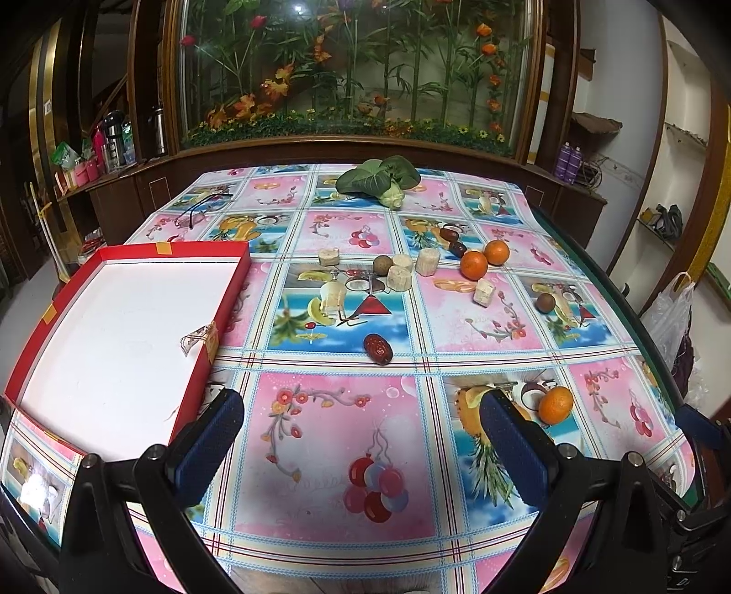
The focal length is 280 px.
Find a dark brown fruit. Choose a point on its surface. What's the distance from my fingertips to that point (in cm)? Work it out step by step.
Where the fingertips would meet: at (361, 382), depth ~ 13.1 cm
Dark brown fruit: at (377, 347), depth ~ 21.7 cm
Ahead = object depth - fingertip depth = 21.7 - 13.1 = 8.6 cm
Right of the fingertips ~ 1.2 cm
Down from the fingertips ~ -0.5 cm
Total distance = sqrt(ahead**2 + right**2 + down**2) = sqrt(8.6**2 + 1.2**2 + (-0.5)**2) = 8.7 cm
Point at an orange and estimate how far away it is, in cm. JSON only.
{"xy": [554, 409], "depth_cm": 16.8}
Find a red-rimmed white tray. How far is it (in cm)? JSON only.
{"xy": [145, 302], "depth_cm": 24.0}
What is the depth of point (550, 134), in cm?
107.2
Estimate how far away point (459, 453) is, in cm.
16.7
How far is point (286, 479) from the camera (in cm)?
14.9
